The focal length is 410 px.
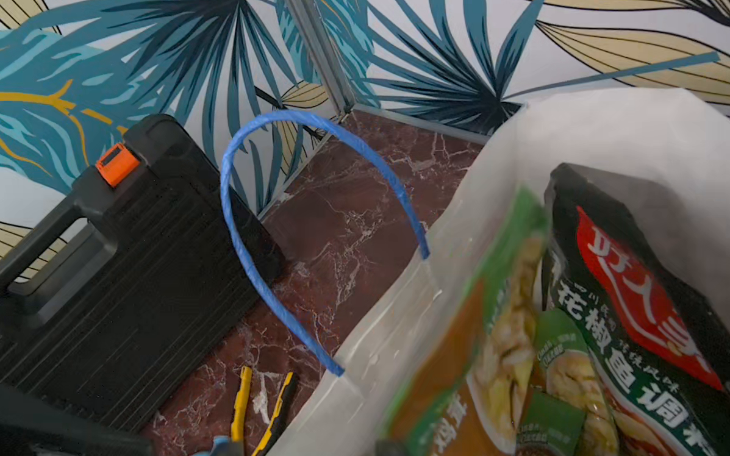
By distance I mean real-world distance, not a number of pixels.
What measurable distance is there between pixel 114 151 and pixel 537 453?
0.471m

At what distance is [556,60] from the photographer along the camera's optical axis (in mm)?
499

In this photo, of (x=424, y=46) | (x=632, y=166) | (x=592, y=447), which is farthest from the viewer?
(x=424, y=46)

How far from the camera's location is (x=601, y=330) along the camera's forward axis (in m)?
0.308

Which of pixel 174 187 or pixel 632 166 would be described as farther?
pixel 174 187

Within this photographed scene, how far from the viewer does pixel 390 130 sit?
0.709 metres

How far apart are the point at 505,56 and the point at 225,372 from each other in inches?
20.74

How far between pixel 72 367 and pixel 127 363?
0.062 metres

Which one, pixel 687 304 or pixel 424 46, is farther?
pixel 424 46

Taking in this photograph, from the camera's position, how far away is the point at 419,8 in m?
0.553

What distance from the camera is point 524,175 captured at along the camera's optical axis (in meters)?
0.286

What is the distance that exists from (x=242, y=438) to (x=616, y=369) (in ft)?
1.296

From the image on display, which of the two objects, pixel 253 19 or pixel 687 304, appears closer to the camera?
pixel 687 304

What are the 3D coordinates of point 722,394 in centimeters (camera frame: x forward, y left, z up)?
(22.6, -17.0, -7.5)

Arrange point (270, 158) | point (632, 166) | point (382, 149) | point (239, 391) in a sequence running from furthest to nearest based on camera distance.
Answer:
point (270, 158) > point (382, 149) > point (239, 391) > point (632, 166)

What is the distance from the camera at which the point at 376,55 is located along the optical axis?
672 mm

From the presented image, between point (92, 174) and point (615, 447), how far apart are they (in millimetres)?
502

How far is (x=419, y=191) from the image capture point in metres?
0.616

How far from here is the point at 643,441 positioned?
31.1 cm

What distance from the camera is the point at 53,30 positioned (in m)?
0.432

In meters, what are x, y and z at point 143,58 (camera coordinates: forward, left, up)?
(0.519, 0.301, 0.215)

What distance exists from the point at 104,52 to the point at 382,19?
382 millimetres

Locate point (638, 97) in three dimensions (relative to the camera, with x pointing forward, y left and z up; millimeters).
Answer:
(247, -145, 66)
